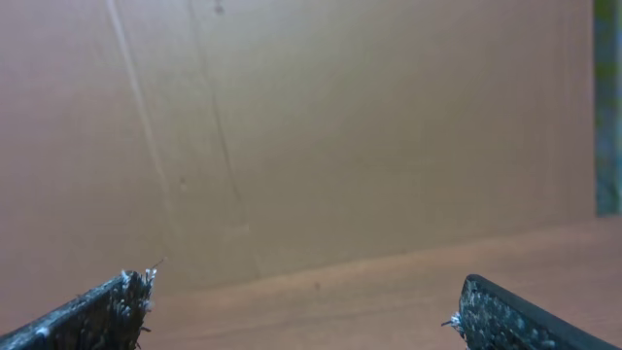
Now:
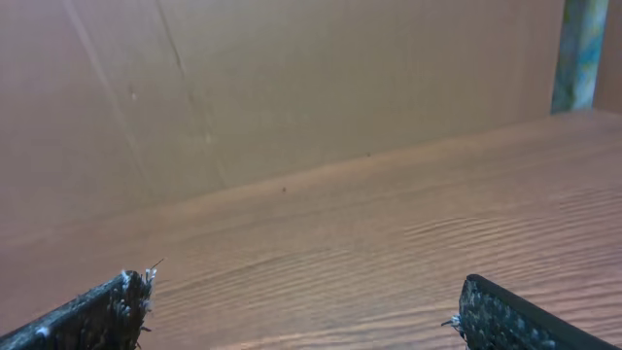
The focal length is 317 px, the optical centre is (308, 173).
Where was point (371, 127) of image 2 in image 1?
[407, 223]
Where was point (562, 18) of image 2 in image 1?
[593, 124]
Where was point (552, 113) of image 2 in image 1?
[598, 215]
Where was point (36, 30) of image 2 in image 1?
[112, 132]
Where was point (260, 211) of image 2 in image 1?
[295, 308]
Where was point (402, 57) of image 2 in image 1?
[436, 158]
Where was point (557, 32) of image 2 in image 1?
[590, 136]
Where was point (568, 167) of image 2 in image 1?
out of view
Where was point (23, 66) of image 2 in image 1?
[96, 161]
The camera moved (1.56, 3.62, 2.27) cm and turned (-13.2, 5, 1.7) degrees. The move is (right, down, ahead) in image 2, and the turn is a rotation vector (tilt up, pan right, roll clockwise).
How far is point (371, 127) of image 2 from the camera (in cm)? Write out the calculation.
In image 1: (407, 223)
Lens distortion: small
With the camera's turn undone = (407, 223) rotated by (13.2, -5, -1.7) degrees = (377, 147)
Parallax in y = 147 - 127 = 20 px
Pixels from centre = 147 - 173 = -26 px
Depth = (focal length · move down - pixels from centre · move ahead) / parallax = (317 · 3.62 - (-26) · 2.27) / 20 = (1147.54 - (-59.02)) / 20 = 1206.56 / 20 = 60.3 cm
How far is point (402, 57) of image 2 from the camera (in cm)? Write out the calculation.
In image 1: (436, 158)
Lens distortion: small
With the camera's turn undone = (436, 158) rotated by (13.2, -5, -1.7) degrees = (407, 81)
Parallax in y = 81 - 57 = 24 px
Pixels from centre = 81 - 173 = -92 px
Depth = (focal length · move down - pixels from centre · move ahead) / parallax = (317 · 3.62 - (-92) · 2.27) / 24 = (1147.54 - (-208.84)) / 24 = 1356.38 / 24 = 56.5 cm
